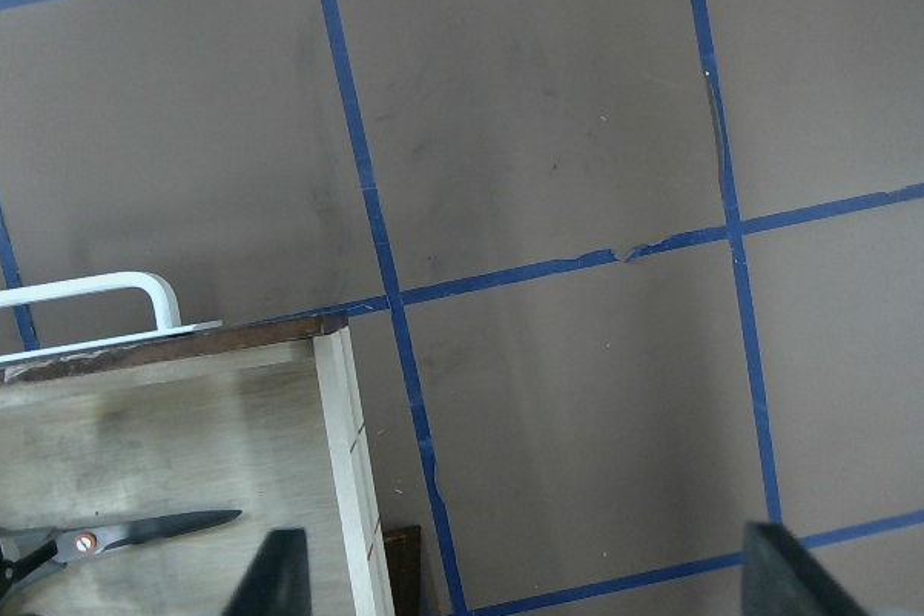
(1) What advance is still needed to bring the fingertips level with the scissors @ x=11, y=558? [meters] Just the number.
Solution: 0.190
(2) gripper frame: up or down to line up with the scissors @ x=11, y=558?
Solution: down
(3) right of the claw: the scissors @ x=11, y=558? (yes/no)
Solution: no
